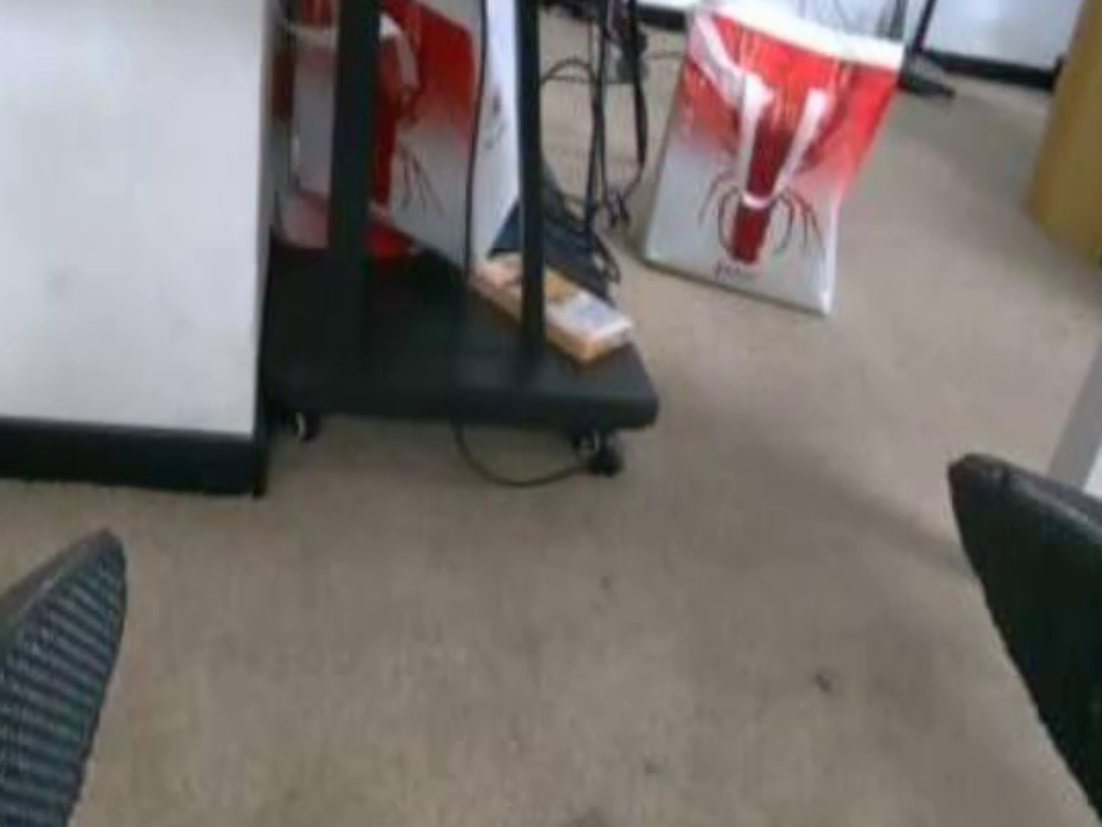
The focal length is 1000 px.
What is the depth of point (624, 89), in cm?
216.1
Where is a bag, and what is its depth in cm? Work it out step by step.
Pixel: (778, 97)
Endpoints: (670, 123), (855, 178)
Apparent size = √((855 - 670)² + (178 - 123)²) = 193 px
True size ≈ 26.5 cm
Depth = focal length × true size / apparent size = 1000 × 26.5 / 193 = 137.3 cm
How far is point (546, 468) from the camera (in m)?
1.060
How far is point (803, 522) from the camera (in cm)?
106.8
